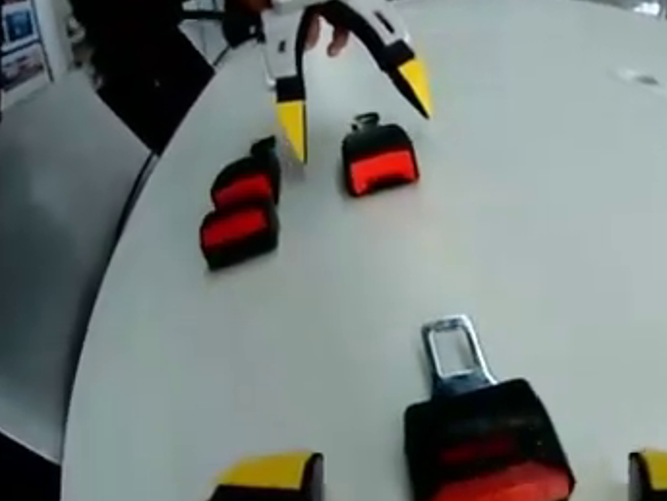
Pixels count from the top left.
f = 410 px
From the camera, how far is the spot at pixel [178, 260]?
approx. 29.4 centimeters
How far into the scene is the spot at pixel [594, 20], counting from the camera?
approx. 65.0 centimeters
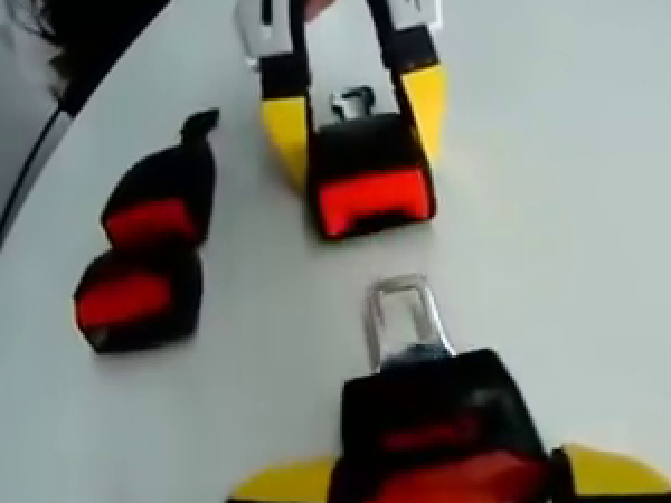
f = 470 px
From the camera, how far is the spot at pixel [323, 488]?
approx. 9.1 centimeters
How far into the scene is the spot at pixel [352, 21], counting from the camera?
approx. 45.8 centimeters
